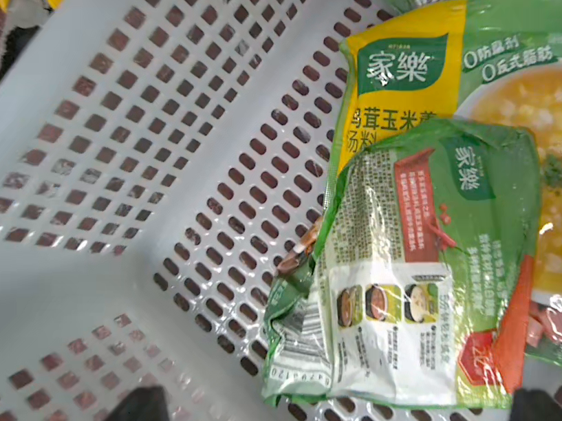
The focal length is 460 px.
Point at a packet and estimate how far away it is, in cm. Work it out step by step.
Pixel: (413, 274)
Edges: (313, 256), (533, 269)
Apparent size = √((533 - 313)² + (269 - 256)²) = 220 px
True size ≈ 9.8 cm
Distance from the camera = focal length · true size / apparent size = 460 · 9.8 / 220 = 20.5 cm
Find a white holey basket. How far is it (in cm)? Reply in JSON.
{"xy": [124, 192], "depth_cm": 22.2}
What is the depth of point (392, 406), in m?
0.220
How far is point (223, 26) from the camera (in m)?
0.213
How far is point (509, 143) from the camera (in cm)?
21.0
